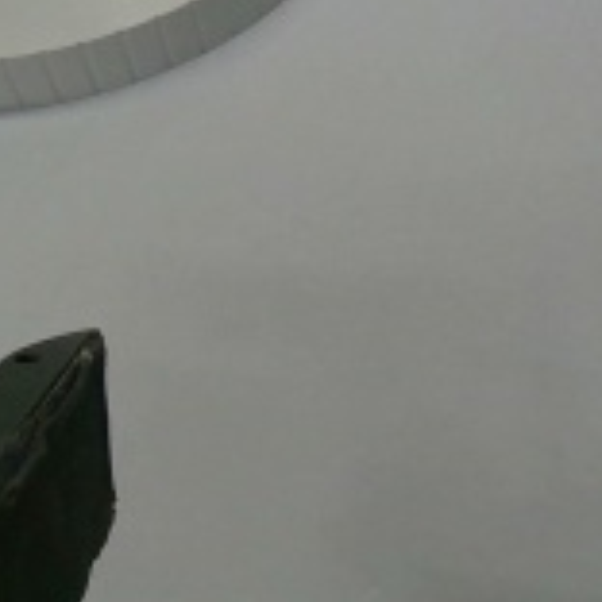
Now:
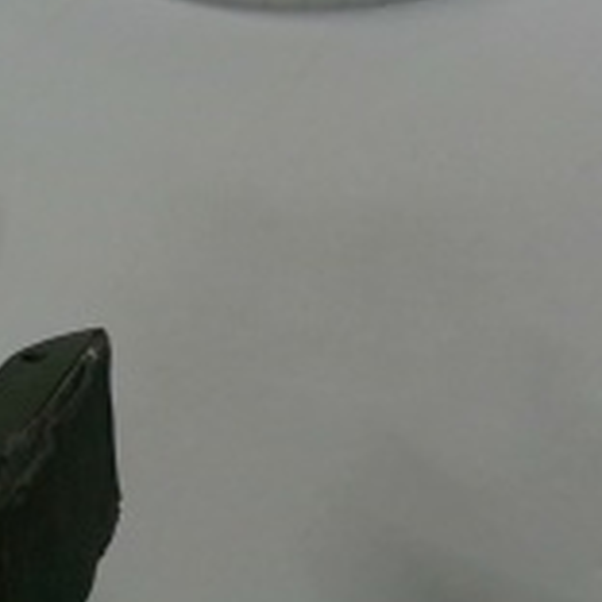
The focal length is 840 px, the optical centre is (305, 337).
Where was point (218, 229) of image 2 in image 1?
out of view
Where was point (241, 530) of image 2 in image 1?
out of view
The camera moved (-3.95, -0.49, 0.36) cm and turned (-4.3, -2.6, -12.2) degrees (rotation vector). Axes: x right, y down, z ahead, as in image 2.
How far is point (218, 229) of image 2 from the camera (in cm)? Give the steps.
Same point in image 1: out of view, so can't triangulate
Depth ≈ 17.6 cm
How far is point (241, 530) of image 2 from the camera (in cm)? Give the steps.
Same point in image 1: out of view, so can't triangulate
Depth ≈ 14.1 cm
